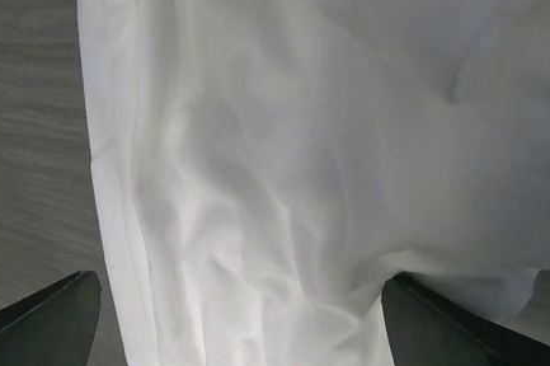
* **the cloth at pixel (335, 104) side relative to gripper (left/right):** right
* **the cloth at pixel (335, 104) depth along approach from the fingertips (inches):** 0.7
